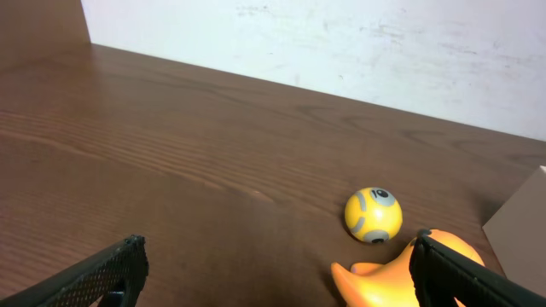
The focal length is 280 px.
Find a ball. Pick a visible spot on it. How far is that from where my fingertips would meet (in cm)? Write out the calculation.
Where the fingertips would meet: at (272, 251), depth: about 9.5 cm
Ball: at (374, 214), depth: about 27.2 cm
Ahead = object depth - fingertip depth = 27.2 - 9.5 = 17.7 cm
Right of the fingertips: about 9.9 cm
Down from the fingertips: about 2.6 cm
Total distance = sqrt(ahead^2 + right^2 + down^2) = sqrt(17.7^2 + 9.9^2 + 2.6^2) = 20.4 cm
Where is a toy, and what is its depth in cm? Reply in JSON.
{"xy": [388, 277], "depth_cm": 21.0}
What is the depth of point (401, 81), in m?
0.570
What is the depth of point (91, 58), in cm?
59.7
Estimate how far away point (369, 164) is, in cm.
42.3
